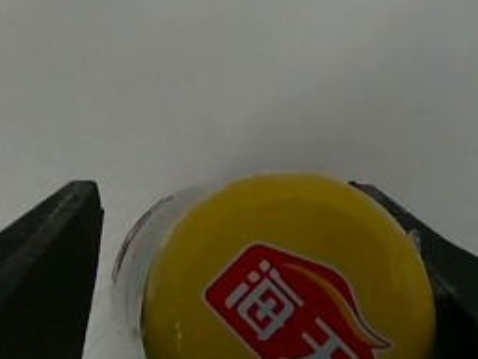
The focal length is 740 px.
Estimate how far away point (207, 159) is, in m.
0.27
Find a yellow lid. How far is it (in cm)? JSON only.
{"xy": [289, 315], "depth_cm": 7.8}
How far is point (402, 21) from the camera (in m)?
0.29
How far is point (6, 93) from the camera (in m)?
0.27
